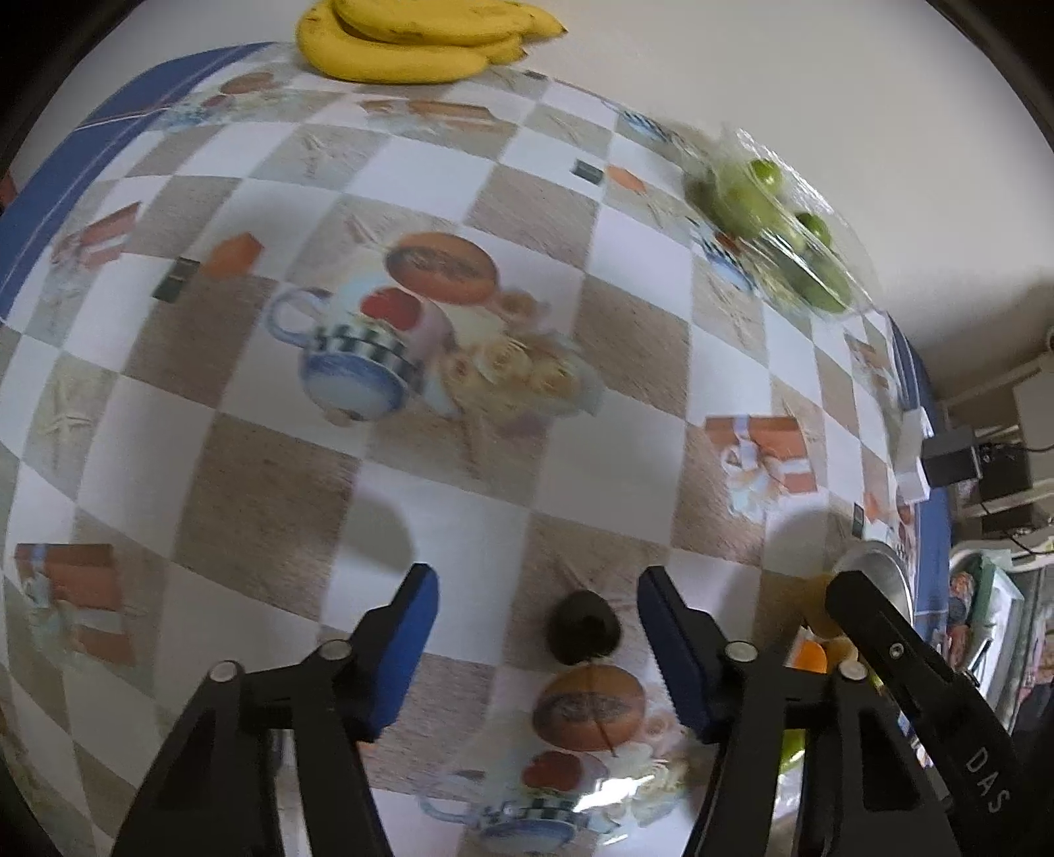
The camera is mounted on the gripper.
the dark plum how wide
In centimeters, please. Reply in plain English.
About 2.6cm.
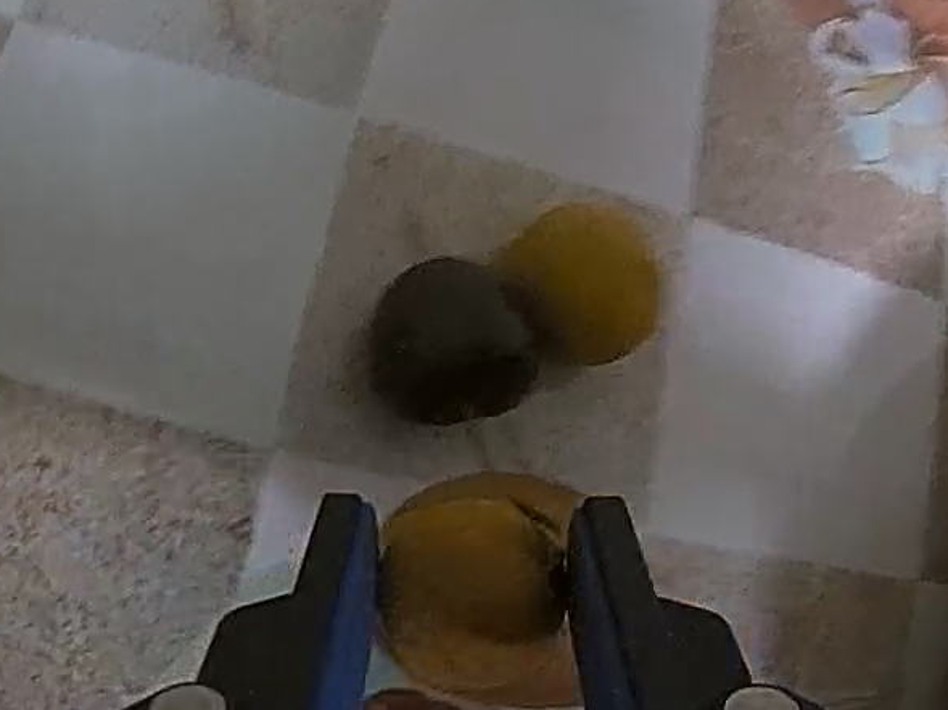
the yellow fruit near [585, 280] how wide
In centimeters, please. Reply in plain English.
About 2.4cm.
